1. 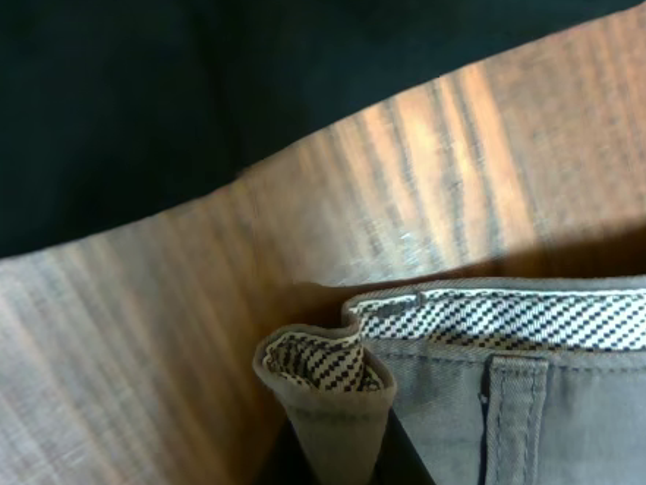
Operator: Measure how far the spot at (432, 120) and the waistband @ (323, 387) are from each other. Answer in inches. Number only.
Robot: 2.1
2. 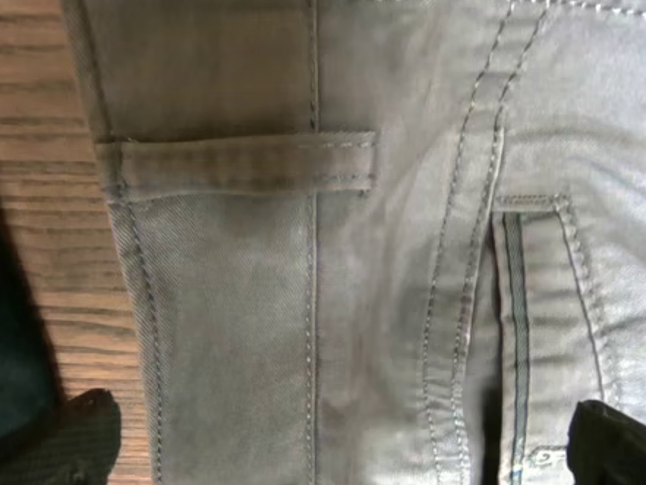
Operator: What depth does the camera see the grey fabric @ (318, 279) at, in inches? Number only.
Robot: 5.6
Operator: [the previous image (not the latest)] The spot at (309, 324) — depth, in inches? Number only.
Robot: 3.7
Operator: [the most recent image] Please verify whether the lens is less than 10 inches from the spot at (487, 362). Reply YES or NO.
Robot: YES
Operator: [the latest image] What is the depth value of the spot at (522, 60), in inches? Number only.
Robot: 4.7
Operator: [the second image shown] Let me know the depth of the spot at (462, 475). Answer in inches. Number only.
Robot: 6.6
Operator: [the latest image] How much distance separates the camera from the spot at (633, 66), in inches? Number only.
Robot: 4.7
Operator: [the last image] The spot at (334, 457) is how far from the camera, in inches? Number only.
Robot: 6.5
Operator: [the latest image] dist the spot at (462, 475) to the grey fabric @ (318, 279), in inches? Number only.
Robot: 3.7
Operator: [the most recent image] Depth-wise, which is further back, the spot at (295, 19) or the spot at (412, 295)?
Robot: spot at (412, 295)
